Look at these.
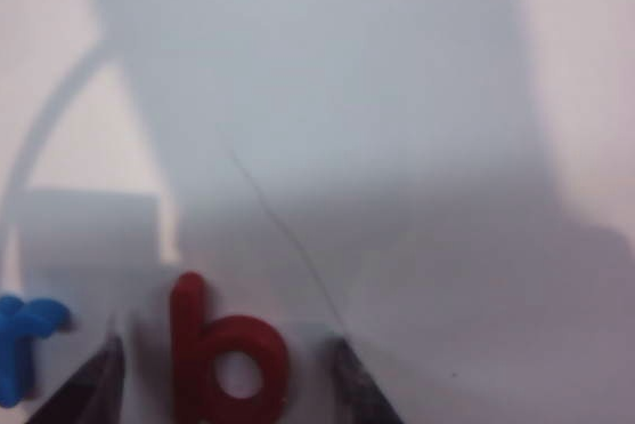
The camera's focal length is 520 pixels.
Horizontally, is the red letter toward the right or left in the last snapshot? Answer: left
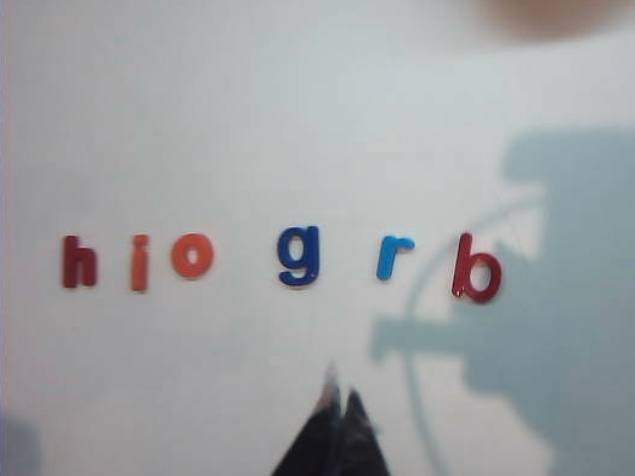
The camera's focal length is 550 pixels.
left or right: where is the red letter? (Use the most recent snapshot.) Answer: right
